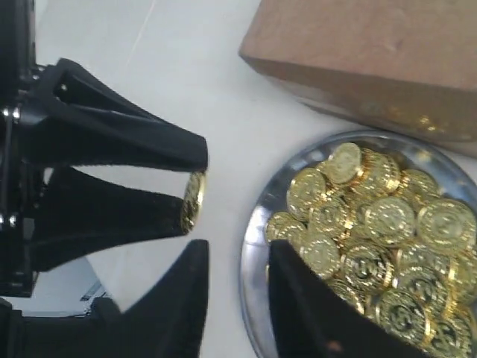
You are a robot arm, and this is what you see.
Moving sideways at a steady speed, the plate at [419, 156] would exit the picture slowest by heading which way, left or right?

left

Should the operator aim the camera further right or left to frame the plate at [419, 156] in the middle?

right

